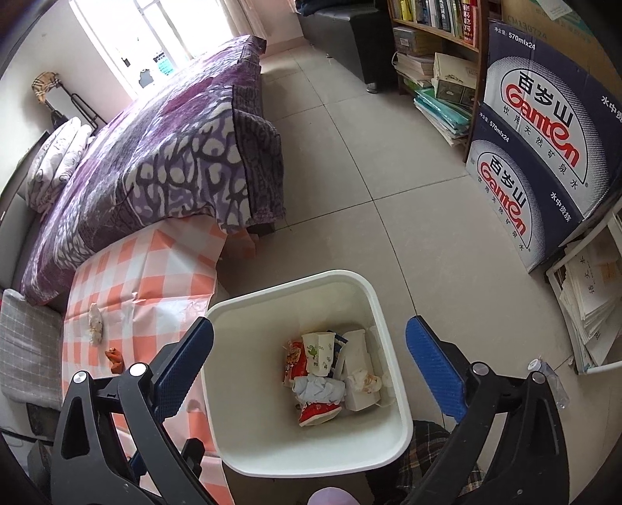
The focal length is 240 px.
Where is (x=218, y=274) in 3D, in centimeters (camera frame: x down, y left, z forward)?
(5.9, 25.9, 63.7)

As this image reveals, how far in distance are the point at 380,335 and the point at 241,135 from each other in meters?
0.398

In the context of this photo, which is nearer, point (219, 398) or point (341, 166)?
point (219, 398)

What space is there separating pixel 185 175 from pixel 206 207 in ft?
0.278

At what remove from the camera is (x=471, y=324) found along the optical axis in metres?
0.417

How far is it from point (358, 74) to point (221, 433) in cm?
121.6

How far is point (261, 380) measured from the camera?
0.363m

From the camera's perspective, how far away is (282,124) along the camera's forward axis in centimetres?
90.3

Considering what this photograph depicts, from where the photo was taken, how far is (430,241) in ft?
1.716

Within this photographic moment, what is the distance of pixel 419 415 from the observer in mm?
368

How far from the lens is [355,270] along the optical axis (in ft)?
1.781

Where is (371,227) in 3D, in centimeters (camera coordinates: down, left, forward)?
(-6.6, -15.0, 58.0)

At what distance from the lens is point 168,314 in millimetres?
303

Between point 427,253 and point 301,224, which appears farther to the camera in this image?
point 301,224

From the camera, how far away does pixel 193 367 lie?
82 millimetres

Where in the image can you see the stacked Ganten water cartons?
(544, 128)

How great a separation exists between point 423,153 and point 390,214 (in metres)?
0.265

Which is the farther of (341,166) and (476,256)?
(341,166)

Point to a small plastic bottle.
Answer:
(556, 387)
